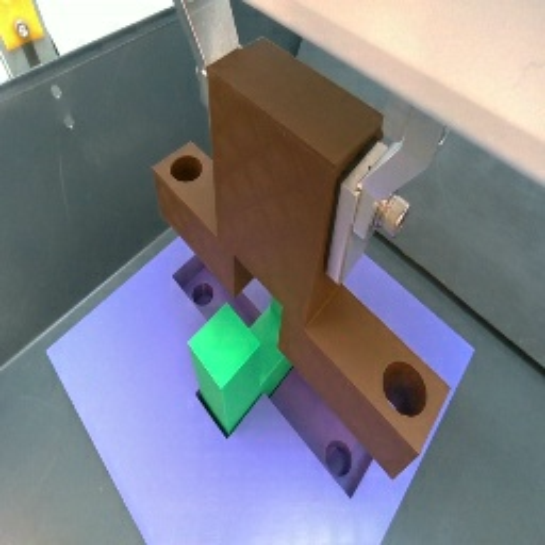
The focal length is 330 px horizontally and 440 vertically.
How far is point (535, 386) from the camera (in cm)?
29.9
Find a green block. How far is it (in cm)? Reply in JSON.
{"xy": [224, 350], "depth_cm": 18.8}
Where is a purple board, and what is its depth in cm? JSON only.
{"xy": [126, 367], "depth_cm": 23.8}
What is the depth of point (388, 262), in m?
0.361
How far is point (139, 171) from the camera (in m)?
0.334
